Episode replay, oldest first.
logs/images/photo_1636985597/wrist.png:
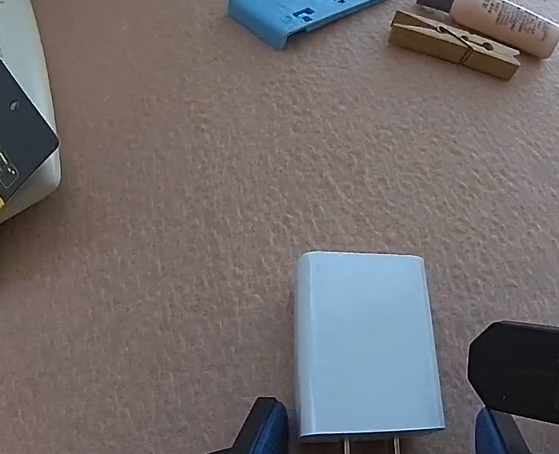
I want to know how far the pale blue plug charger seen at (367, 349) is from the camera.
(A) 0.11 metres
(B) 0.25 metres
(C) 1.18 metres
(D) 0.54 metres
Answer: (A)
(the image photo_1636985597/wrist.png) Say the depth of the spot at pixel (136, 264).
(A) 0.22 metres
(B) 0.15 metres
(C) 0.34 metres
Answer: (B)
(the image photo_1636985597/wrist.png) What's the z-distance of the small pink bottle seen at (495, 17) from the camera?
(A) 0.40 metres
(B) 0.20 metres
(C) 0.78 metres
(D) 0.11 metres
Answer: (B)
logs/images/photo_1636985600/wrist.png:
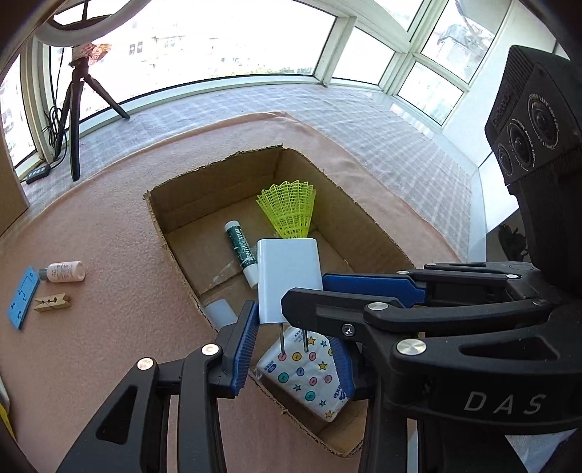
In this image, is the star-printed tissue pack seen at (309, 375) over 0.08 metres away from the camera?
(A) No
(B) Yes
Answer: (B)
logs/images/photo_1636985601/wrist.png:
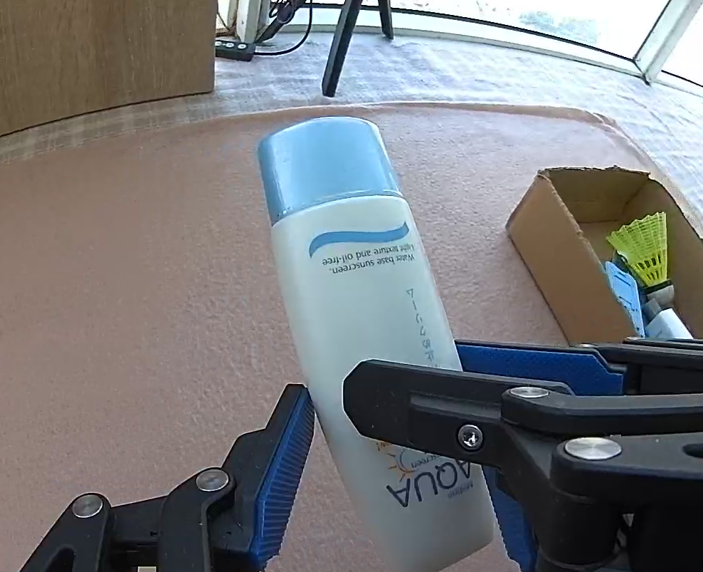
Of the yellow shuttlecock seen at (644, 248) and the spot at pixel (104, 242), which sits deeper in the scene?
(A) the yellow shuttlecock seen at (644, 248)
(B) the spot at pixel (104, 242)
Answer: (A)
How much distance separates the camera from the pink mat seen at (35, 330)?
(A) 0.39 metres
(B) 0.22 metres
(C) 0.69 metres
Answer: (B)
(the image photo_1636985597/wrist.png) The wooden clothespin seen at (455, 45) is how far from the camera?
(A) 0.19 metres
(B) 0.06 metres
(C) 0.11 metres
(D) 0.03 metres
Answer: (A)
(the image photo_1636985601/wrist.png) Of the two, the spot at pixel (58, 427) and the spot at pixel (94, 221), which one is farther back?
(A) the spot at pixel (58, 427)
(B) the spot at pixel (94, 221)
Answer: (B)
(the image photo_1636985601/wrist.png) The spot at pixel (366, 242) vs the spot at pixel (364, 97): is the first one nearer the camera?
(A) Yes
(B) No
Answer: (A)
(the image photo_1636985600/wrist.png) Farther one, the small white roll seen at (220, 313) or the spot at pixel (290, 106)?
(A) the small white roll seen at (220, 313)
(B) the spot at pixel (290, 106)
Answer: (B)
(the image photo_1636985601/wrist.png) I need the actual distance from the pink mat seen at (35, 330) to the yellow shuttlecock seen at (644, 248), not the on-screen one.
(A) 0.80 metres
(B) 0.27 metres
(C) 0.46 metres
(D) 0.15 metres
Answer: (C)
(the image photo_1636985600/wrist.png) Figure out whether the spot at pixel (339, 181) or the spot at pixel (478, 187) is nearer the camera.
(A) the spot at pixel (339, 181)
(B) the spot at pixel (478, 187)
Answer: (A)
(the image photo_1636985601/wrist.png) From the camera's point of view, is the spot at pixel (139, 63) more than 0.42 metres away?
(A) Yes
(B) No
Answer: (B)
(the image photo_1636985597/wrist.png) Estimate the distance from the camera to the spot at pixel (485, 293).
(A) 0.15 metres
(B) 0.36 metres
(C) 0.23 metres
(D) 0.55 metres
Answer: (A)
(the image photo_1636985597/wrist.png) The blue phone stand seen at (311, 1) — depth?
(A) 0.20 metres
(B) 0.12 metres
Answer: (A)
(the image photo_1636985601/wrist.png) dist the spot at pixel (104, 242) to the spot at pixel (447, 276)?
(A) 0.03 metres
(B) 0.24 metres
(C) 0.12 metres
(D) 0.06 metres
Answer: (B)
